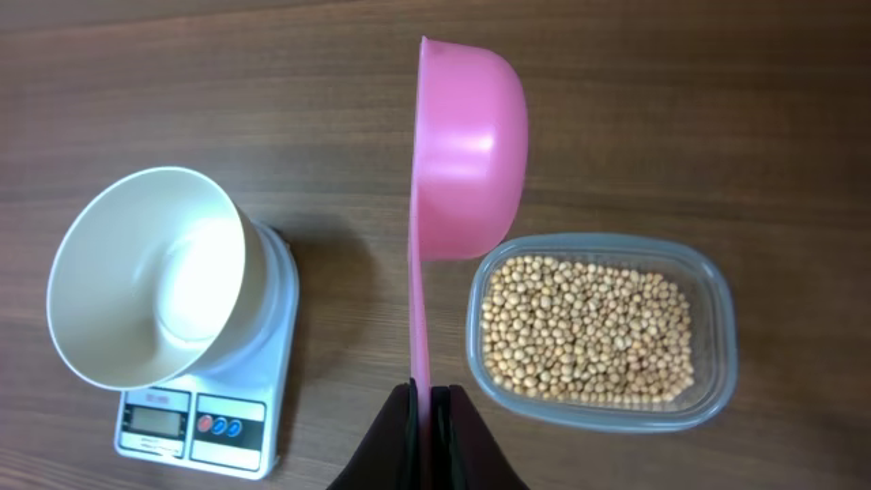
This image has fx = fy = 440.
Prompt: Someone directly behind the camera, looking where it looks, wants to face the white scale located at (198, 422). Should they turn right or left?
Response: left

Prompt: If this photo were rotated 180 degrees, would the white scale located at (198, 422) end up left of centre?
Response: no

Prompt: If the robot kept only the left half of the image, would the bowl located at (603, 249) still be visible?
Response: no

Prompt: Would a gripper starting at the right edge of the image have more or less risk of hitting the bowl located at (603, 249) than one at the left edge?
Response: more

